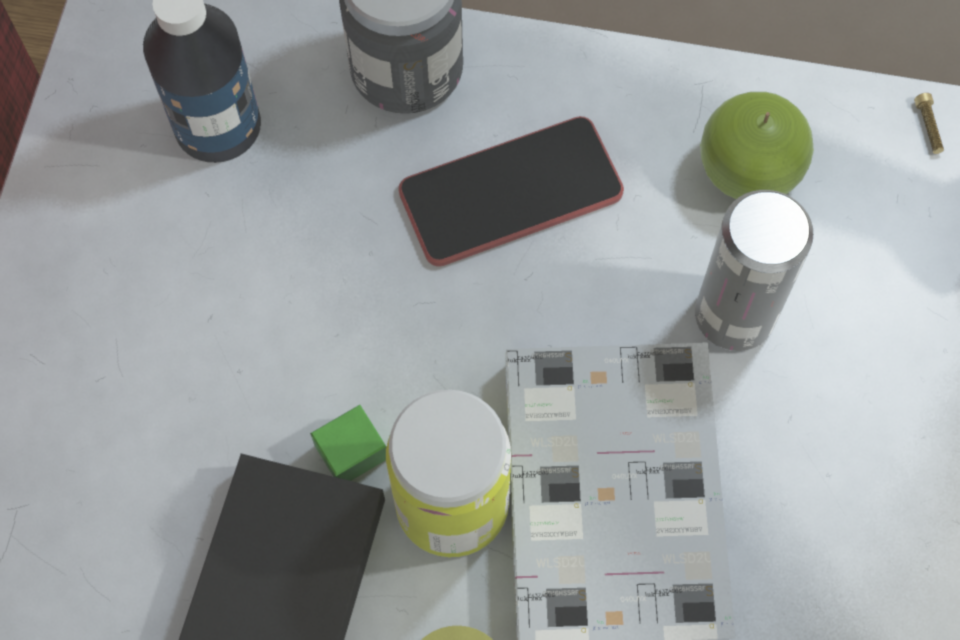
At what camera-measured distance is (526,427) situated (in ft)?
3.124

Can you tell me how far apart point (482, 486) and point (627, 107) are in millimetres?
347

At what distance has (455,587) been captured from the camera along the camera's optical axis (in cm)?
94.6

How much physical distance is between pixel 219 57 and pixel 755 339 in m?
0.382

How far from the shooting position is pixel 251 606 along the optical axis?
0.915 meters

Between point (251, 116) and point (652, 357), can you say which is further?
point (251, 116)

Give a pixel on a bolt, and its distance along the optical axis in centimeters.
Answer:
[929,120], 105.7 centimeters

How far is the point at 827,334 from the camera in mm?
1007

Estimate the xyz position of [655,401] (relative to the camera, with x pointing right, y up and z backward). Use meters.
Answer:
(0.109, -0.051, -0.958)

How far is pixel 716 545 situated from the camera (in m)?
0.924

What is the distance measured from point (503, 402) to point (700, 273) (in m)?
0.160

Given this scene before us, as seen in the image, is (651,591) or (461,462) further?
(651,591)

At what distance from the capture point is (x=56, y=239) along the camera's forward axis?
3.398ft

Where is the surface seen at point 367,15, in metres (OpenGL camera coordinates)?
(-0.071, 0.192, -0.970)

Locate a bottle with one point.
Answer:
(202, 79)

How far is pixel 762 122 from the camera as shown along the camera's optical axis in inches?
38.96

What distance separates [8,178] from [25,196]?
19mm

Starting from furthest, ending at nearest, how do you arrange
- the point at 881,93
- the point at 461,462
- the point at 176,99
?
1. the point at 881,93
2. the point at 176,99
3. the point at 461,462

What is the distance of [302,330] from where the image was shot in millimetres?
1010
